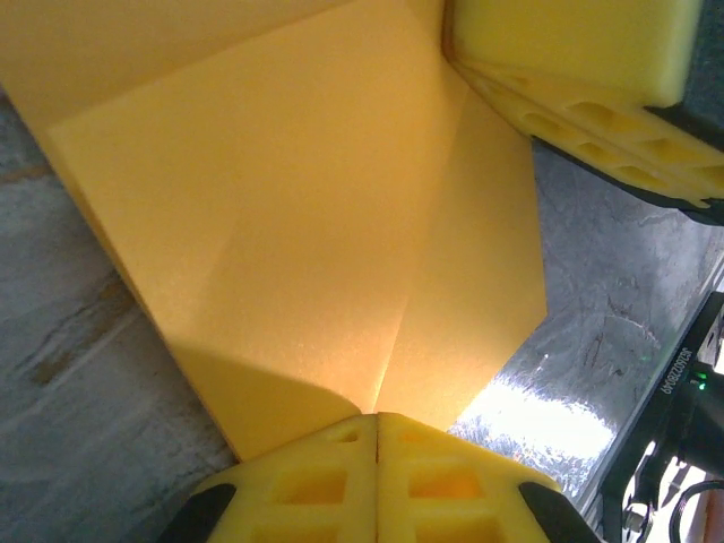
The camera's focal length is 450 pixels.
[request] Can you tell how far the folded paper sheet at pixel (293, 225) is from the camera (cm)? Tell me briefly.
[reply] 7.1 cm from the camera.
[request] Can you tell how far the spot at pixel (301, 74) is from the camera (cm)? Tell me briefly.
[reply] 6.6 cm from the camera.
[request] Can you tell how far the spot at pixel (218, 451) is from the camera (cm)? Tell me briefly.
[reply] 7.1 cm from the camera.
